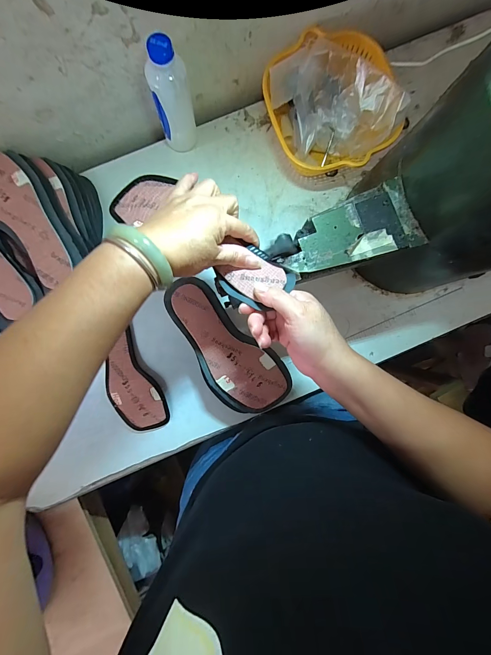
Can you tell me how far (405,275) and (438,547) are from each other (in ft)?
1.312

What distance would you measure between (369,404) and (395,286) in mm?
317

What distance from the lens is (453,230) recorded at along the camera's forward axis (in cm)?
32.9

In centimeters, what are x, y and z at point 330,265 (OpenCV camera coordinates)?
(10.1, -7.4, 35.9)

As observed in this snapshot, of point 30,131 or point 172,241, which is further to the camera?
point 30,131

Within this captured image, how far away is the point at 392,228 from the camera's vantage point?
14.18 inches

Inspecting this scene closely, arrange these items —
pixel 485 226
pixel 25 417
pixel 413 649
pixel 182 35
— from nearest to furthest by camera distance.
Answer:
pixel 25 417, pixel 413 649, pixel 485 226, pixel 182 35

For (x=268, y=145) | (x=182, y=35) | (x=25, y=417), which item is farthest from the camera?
(x=268, y=145)

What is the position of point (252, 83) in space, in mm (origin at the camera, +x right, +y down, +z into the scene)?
(13, -430, 532)

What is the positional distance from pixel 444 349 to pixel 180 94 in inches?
46.10

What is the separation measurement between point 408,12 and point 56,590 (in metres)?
1.205

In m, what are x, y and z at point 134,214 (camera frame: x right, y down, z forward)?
(-0.131, -0.133, 0.356)

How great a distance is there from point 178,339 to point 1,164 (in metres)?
0.365

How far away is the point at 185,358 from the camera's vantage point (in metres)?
0.542

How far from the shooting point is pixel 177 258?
274 millimetres

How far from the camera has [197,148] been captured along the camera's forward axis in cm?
54.6

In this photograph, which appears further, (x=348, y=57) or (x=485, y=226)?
(x=348, y=57)

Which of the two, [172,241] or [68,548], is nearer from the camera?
[172,241]

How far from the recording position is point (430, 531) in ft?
0.911

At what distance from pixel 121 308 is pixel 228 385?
0.820 feet

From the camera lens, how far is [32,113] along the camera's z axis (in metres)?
0.426

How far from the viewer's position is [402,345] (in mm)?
540

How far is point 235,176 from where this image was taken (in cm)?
54.9
